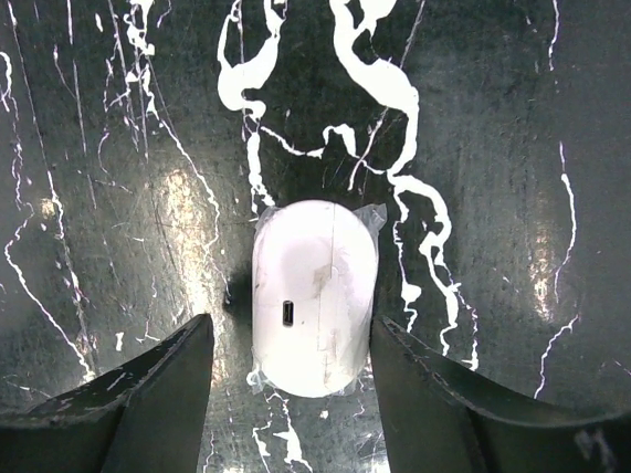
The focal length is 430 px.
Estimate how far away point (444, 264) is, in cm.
15.2
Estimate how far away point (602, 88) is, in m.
0.132
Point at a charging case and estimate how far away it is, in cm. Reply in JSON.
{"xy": [315, 253], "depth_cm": 13.1}
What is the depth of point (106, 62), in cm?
14.4
